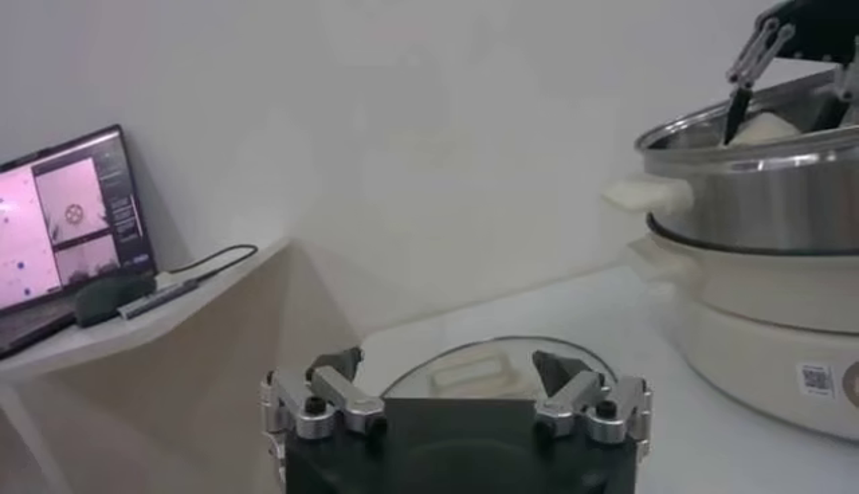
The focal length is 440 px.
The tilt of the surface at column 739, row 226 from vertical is 1 deg.
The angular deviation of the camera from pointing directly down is 75 deg.
